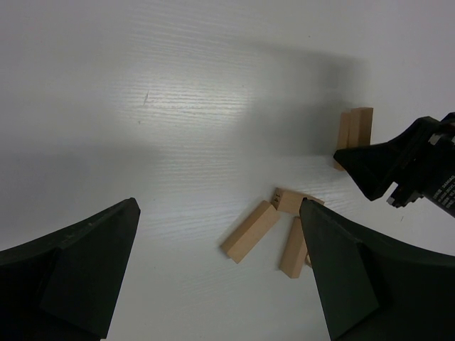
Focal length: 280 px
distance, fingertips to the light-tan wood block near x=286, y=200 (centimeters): 19.2
